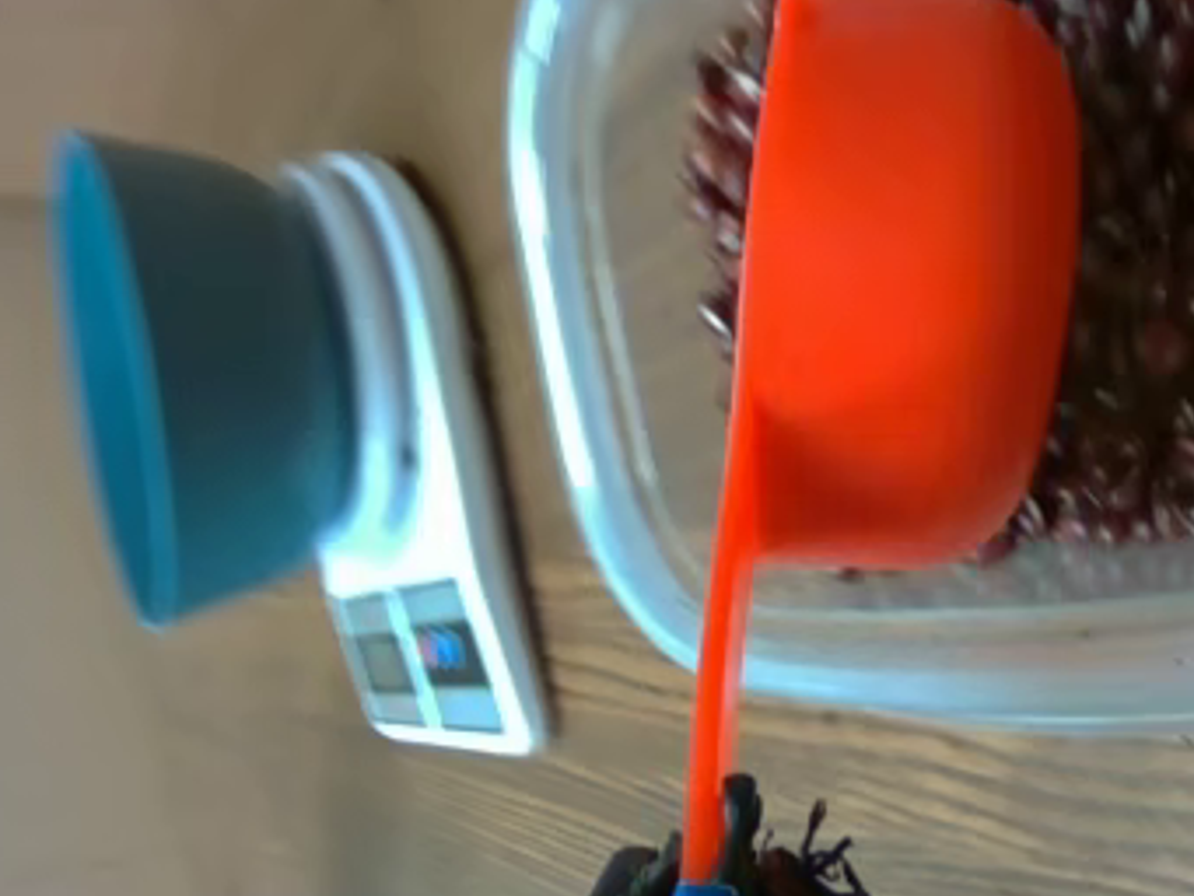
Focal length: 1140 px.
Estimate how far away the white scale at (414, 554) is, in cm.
39.8
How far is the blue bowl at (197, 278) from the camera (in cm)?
35.2
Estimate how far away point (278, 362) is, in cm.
34.1
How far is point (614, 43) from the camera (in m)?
0.172
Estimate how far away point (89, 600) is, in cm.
106.3
